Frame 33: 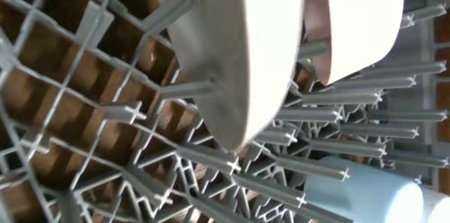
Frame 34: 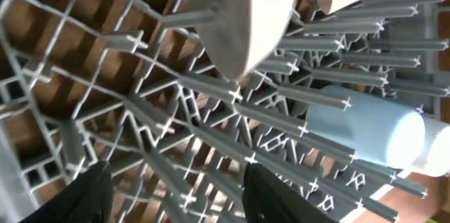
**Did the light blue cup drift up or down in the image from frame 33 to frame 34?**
up

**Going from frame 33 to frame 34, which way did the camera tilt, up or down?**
down

